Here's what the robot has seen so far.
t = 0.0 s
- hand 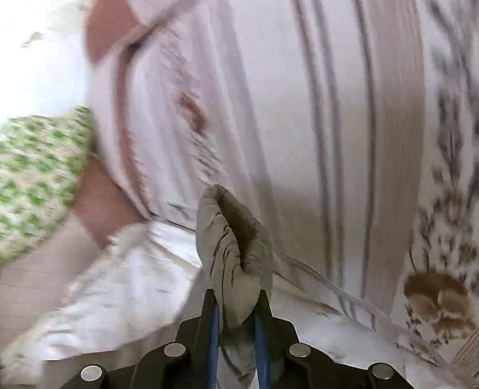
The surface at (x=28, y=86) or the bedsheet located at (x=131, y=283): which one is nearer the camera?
The bedsheet located at (x=131, y=283) is nearer.

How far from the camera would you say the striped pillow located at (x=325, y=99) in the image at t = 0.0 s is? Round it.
The striped pillow located at (x=325, y=99) in the image at t = 0.0 s sits about 14 cm away.

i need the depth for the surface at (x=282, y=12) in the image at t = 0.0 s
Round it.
It's 14 cm away.

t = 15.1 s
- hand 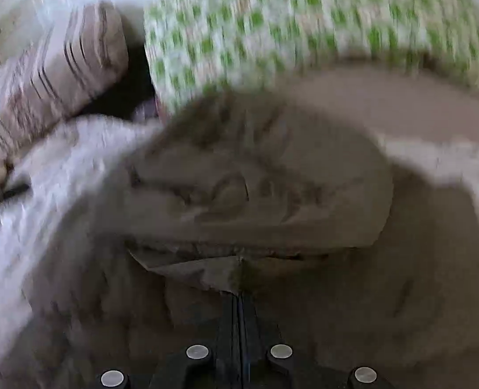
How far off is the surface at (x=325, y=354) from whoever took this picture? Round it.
It's 16 cm away.

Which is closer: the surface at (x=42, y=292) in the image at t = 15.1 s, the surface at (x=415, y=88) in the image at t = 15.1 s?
The closer one is the surface at (x=42, y=292) in the image at t = 15.1 s.

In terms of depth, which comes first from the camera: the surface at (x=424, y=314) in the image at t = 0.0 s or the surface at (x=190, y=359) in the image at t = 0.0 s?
Pretty sure it's the surface at (x=190, y=359) in the image at t = 0.0 s.

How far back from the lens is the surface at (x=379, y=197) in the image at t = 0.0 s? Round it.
Roughly 14 cm from the viewpoint.

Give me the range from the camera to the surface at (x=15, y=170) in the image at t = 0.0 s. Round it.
It's 36 cm away.

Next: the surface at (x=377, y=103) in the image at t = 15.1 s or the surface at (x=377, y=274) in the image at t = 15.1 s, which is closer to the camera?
It looks like the surface at (x=377, y=274) in the image at t = 15.1 s is nearer.

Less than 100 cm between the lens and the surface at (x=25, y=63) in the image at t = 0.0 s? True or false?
true

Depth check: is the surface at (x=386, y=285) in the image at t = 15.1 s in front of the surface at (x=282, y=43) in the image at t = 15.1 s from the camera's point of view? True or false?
true

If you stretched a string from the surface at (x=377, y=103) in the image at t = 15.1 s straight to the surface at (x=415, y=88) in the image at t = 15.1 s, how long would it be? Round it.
Roughly 8 cm in a straight line.

